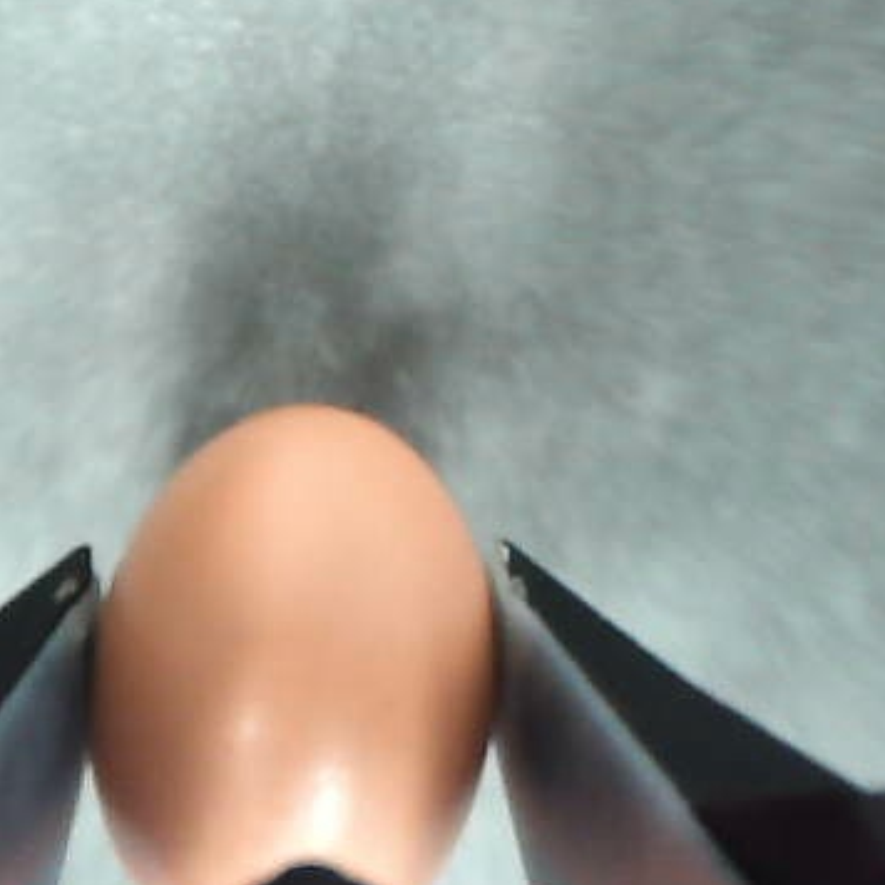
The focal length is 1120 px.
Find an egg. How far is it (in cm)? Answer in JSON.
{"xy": [292, 684], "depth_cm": 9.6}
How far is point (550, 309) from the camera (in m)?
0.146
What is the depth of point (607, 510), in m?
0.148
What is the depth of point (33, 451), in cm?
15.3
